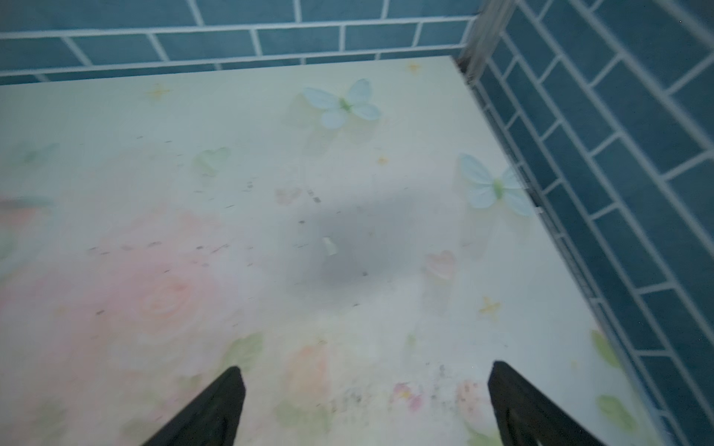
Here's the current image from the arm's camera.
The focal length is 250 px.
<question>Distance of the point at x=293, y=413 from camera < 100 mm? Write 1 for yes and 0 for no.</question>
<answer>0</answer>
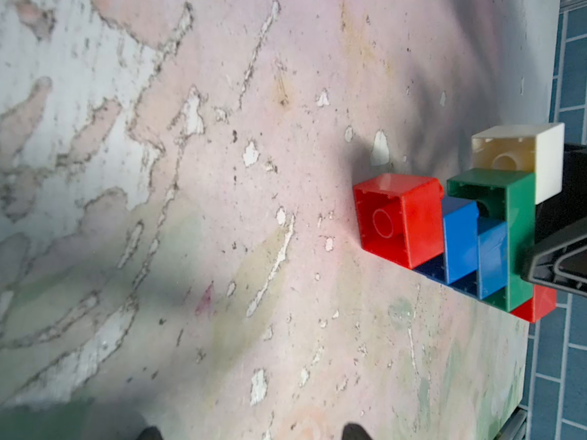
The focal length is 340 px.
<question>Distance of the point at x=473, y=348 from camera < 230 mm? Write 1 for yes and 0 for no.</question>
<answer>0</answer>
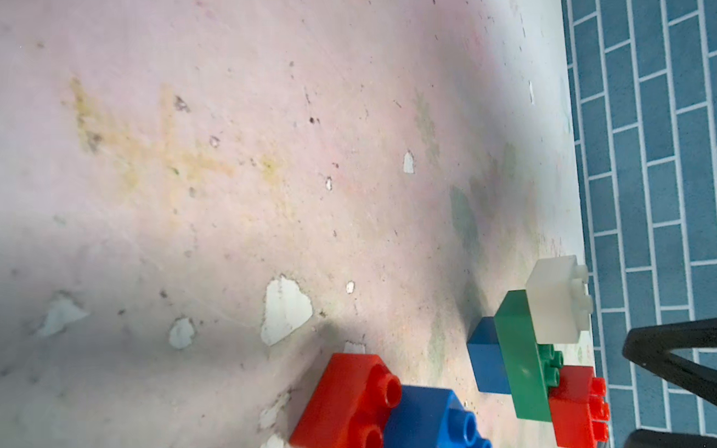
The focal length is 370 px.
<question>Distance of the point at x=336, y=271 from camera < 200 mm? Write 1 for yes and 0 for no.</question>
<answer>1</answer>
